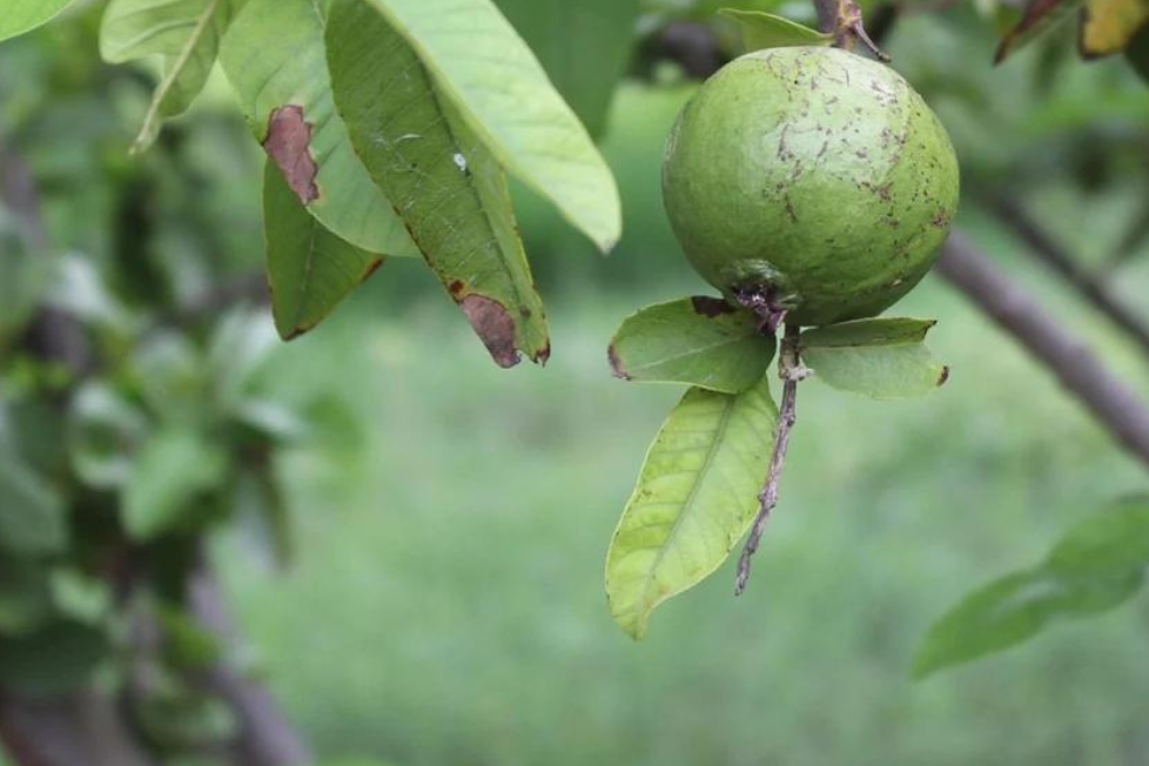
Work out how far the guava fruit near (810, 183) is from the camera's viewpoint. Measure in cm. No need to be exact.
~59 cm
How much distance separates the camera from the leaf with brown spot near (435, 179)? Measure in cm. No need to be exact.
~58 cm
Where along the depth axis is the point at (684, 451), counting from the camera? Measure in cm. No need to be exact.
~58 cm
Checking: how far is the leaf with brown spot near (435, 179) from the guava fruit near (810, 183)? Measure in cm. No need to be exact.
~8 cm
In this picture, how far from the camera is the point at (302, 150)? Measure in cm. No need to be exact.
~59 cm
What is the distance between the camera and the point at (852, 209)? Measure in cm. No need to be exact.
~59 cm
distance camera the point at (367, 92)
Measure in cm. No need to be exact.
~58 cm
